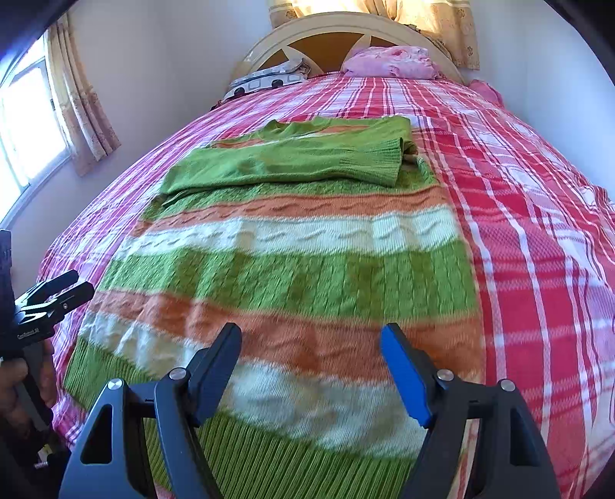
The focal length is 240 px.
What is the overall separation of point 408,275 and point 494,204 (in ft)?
0.42

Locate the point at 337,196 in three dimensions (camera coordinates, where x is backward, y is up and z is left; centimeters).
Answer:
(-20.5, 6.0, -2.5)

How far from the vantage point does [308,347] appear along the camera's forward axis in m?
0.13

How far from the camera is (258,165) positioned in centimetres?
26.0

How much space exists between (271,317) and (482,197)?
215mm

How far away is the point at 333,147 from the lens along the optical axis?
0.849 feet

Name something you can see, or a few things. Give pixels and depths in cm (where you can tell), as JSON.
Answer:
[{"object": "curtained window", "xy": [23, 127]}, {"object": "hem", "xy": [269, 453], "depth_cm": 9.6}, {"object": "sweater", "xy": [292, 269], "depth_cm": 16.0}]

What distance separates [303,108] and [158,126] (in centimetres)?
174.4

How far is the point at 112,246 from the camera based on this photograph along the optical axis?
11.42 inches

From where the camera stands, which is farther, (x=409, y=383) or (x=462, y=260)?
(x=462, y=260)

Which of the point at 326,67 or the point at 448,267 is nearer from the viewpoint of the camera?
the point at 448,267

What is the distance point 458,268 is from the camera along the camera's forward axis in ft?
0.42

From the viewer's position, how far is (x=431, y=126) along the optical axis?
32.2cm

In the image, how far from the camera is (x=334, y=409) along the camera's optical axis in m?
0.11

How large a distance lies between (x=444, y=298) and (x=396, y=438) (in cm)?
8.4

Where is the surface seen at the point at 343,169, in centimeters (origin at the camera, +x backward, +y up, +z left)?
(-21.3, 9.1, -3.2)

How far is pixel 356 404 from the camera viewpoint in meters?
0.10

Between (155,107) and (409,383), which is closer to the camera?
(409,383)
